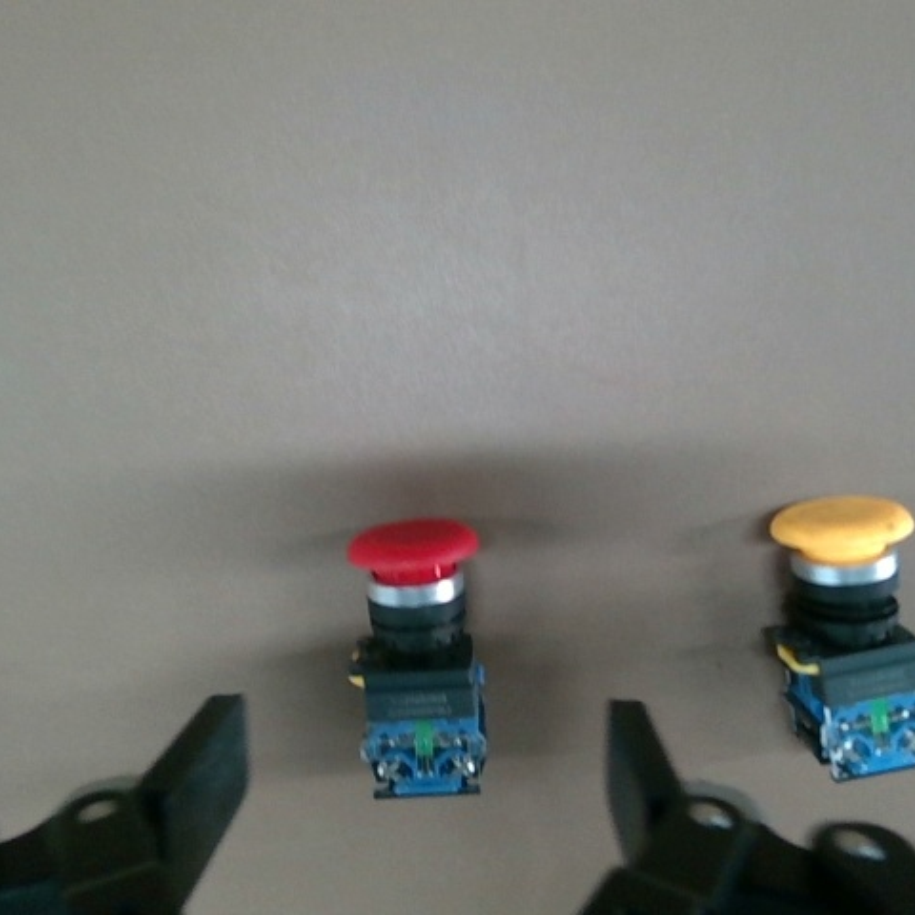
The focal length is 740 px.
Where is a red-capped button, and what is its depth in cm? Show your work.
Position in the image: (420, 551)
Opposite edges: (347, 551), (475, 551)
Apparent size = 475 - 347 = 128 px
Real size ≈ 3.7 cm
Depth = focal length · real size / apparent size = 740 · 3.7 / 128 = 21.4 cm
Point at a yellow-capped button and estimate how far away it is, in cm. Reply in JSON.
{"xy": [839, 528], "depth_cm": 21.3}
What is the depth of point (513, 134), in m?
0.227
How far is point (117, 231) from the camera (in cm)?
22.8
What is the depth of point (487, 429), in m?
0.236
